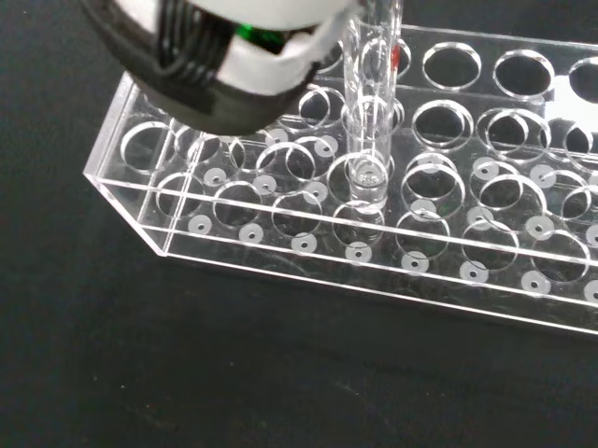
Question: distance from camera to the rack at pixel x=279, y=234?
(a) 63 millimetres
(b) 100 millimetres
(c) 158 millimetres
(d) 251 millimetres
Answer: d

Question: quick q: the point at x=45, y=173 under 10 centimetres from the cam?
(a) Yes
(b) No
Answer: b

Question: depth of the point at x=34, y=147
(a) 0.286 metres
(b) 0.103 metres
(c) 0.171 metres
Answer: a

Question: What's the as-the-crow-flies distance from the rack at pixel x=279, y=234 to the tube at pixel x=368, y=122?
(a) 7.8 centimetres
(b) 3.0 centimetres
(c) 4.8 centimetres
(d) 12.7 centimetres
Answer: a

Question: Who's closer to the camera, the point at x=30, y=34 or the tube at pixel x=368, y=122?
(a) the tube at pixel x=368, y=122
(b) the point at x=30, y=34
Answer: a

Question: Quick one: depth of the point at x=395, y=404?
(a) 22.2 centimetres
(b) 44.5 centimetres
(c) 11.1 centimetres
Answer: a

